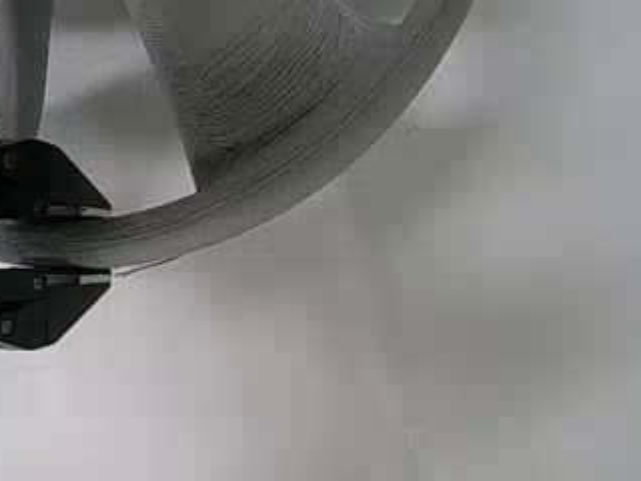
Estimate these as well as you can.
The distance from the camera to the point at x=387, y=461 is 227 mm.
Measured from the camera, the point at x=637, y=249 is 248 mm away.
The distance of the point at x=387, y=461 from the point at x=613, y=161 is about 205 mm.
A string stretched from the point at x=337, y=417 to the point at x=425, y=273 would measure 90 mm.
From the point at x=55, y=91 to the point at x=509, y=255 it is 272 mm.
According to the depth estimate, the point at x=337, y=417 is 228 mm from the camera.
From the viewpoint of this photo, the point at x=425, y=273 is 239 mm away.
